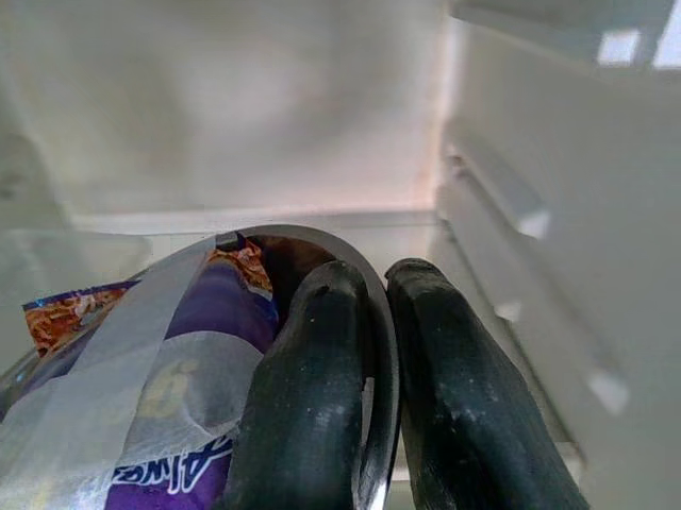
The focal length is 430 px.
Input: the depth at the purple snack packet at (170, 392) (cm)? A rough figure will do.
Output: The depth is 8 cm.
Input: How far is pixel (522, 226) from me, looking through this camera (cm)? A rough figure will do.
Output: Its depth is about 23 cm.
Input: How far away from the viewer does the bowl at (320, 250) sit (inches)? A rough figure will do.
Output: Maybe 5 in.
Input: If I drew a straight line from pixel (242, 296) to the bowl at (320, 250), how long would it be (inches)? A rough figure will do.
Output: Best guess: 1 in.
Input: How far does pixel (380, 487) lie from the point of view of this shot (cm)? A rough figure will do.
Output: Close to 7 cm.
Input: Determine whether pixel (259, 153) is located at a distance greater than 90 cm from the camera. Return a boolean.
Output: false
